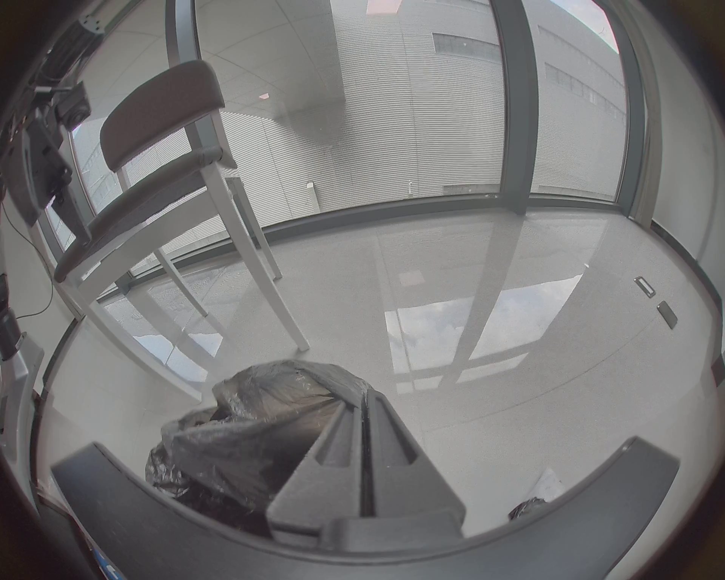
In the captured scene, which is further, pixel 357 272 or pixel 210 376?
pixel 357 272

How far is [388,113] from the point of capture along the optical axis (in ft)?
2.25

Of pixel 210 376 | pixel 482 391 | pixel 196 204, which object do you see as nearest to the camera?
pixel 196 204

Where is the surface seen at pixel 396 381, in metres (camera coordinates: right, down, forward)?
(0.068, 0.182, 0.369)

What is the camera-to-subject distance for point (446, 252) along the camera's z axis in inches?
26.22

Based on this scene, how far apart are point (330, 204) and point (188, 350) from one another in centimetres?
89.3

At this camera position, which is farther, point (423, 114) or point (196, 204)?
point (423, 114)

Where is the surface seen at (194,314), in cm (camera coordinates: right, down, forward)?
(-67.5, 9.6, 62.9)

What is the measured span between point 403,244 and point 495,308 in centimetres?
42.4

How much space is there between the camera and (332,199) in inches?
37.06

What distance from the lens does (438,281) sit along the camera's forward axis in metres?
0.56

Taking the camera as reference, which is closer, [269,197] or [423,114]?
[423,114]

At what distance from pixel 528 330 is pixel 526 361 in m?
0.09

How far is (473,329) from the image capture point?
42.3 cm

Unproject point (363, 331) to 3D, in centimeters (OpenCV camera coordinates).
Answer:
(0.3, 10.1, 47.7)

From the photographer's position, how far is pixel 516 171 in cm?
74.5

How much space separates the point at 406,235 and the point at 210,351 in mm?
837

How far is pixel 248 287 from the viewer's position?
69.5cm

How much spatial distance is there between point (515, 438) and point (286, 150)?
48.43 inches

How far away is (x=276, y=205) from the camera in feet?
3.06

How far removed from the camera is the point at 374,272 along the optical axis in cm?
64.6

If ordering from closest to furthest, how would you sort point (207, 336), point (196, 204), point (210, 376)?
1. point (196, 204)
2. point (210, 376)
3. point (207, 336)

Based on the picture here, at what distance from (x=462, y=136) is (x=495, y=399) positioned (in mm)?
1091
